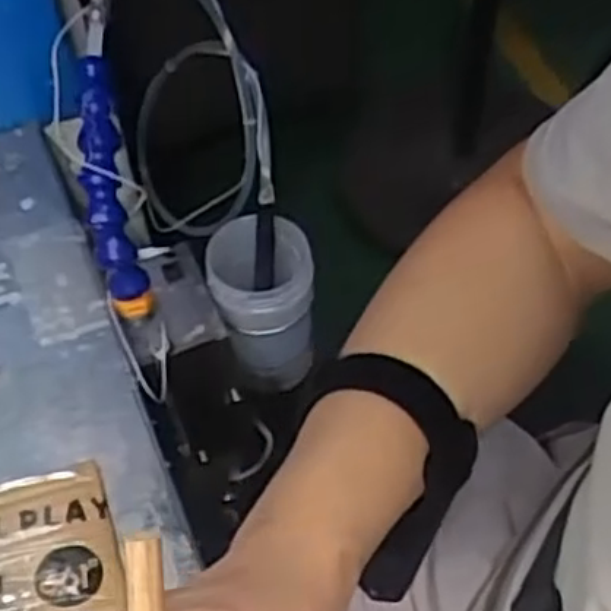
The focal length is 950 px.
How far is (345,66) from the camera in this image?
1445mm

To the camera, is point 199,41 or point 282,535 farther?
point 199,41

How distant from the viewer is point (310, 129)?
154.2 cm

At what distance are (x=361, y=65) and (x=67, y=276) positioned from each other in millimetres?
975

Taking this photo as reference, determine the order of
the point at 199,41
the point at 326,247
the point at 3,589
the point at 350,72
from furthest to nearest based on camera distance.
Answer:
1. the point at 326,247
2. the point at 350,72
3. the point at 199,41
4. the point at 3,589

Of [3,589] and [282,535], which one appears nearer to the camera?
[282,535]

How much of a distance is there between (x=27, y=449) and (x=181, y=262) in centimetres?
20.2

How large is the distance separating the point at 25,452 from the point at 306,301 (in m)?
0.228

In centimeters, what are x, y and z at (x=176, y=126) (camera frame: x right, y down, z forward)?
(-21.7, -29.7, 162.4)

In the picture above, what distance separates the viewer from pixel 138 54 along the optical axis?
706 mm

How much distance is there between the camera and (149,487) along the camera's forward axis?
508mm

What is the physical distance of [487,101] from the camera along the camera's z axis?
5.668ft

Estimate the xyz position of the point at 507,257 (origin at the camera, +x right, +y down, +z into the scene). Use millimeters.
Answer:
(89, -20, 424)

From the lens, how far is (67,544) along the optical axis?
1.578 feet

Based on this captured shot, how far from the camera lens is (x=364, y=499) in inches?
13.68

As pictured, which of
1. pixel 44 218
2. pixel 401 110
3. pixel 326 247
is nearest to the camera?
pixel 44 218

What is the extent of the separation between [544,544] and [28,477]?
0.273m

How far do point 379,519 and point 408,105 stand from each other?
1.333 m

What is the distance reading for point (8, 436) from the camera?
1.748 feet

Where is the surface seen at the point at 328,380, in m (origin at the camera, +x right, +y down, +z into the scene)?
(0.009, 0.031, 0.393)

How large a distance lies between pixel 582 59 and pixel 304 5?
0.698 meters

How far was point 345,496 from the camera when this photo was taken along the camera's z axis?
0.343 metres
